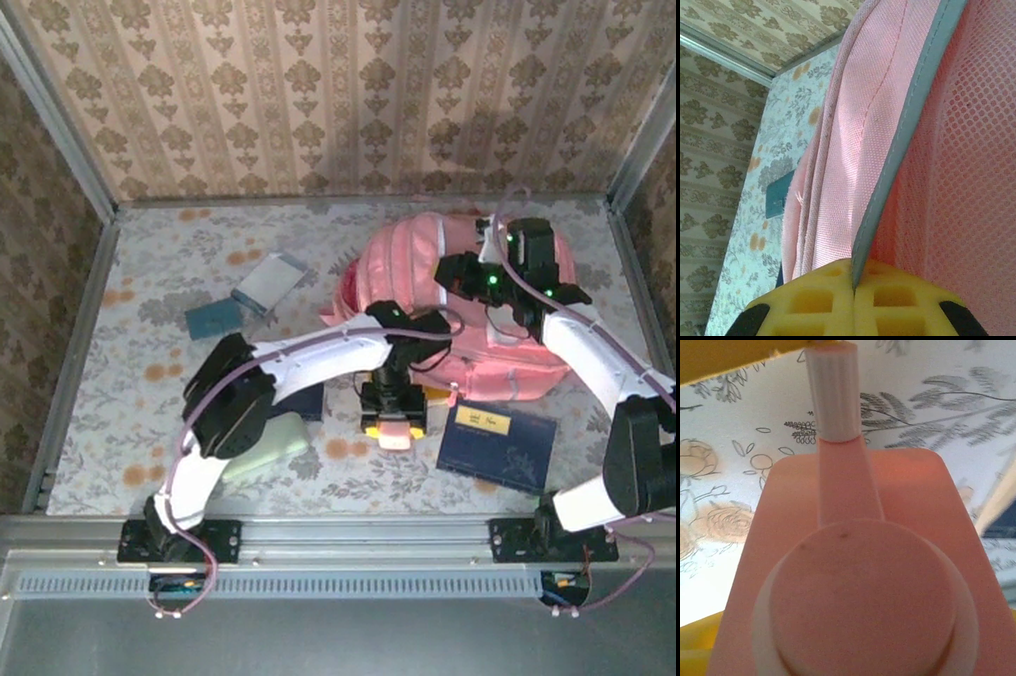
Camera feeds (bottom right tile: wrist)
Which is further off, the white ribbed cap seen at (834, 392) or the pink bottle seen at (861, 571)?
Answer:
the white ribbed cap
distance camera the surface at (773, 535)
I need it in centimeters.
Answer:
about 6.9 centimeters
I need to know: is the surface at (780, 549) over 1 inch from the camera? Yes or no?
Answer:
yes
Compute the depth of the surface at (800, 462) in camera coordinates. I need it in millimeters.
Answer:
about 94 millimeters
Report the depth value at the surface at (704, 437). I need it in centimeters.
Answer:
about 10.7 centimeters
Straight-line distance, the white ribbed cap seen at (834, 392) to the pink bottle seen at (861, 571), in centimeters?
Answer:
about 5.0 centimeters
